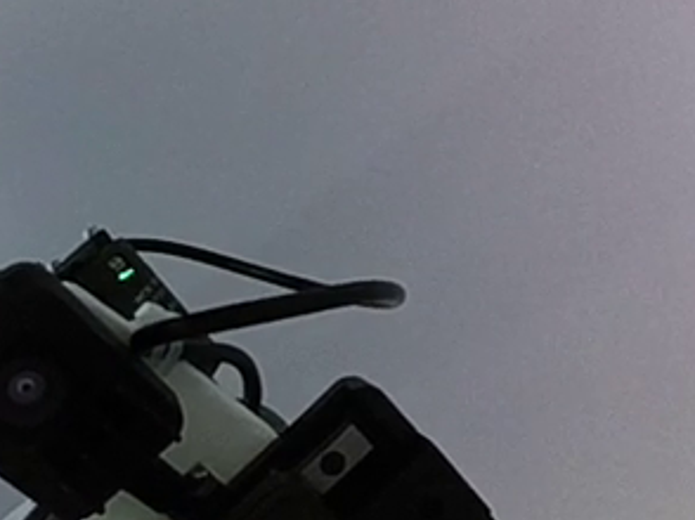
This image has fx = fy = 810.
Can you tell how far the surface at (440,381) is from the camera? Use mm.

644 mm

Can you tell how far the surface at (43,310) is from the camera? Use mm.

138 mm

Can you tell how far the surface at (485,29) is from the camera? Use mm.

605 mm

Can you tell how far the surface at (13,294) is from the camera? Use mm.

136 mm

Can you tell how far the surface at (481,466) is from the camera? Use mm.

662 mm

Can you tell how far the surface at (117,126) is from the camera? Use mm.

578 mm

